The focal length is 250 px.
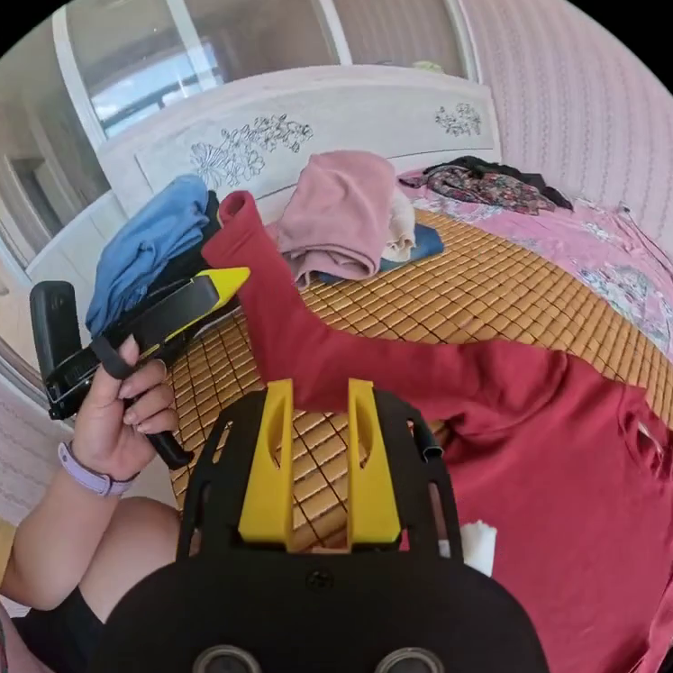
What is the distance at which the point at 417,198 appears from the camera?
783 millimetres

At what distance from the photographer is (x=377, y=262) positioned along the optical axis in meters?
0.393

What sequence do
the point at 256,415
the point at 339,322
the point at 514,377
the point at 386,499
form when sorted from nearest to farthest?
the point at 386,499
the point at 256,415
the point at 514,377
the point at 339,322

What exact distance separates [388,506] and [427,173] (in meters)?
1.161

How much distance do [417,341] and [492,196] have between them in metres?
0.720

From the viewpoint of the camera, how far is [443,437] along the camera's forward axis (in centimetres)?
23.8

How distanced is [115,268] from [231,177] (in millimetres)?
556

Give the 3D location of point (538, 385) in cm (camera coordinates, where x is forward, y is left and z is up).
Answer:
(24.3, -24.1, -4.6)

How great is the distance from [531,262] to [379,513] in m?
0.607

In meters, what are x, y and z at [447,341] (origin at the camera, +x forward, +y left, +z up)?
(0.334, -0.153, -0.004)

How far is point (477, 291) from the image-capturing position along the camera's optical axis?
0.398m

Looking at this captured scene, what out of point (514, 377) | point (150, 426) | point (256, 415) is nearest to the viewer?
point (256, 415)

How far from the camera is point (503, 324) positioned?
13.33 inches

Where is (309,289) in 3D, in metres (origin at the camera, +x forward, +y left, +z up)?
(0.477, 0.051, 0.089)

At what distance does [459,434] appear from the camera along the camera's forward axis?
23.0 centimetres

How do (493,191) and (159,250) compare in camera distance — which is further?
(493,191)

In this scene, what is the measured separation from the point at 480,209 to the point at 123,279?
886 mm

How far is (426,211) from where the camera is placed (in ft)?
2.286

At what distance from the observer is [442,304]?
388 millimetres

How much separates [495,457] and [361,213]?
0.408 m

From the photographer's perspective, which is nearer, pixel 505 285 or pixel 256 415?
pixel 256 415

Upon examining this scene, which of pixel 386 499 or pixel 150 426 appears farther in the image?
pixel 150 426

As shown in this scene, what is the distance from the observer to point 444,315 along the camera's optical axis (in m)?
0.370
